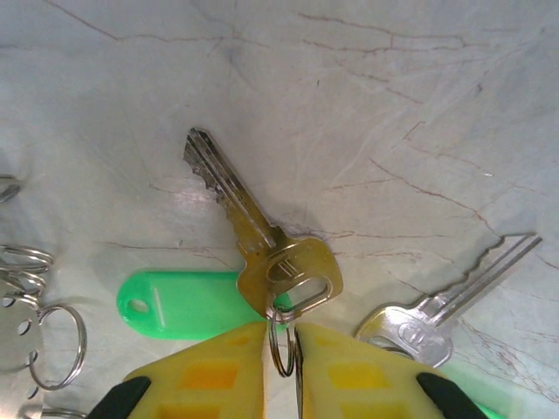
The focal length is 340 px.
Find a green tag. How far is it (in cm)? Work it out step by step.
Pixel: (190, 305)
Opposite edges: (117, 304), (250, 306)
Size in the image = sqrt((250 - 117)^2 + (306 - 304)^2) = 133 px
Actual size: about 3.9 cm
Depth = focal length * actual size / size in the image = 340 * 3.9 / 133 = 10.0 cm
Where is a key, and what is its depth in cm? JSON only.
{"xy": [416, 329], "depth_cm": 9.4}
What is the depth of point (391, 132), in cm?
7.1
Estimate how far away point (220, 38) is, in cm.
6.6
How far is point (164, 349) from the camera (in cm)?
10.6
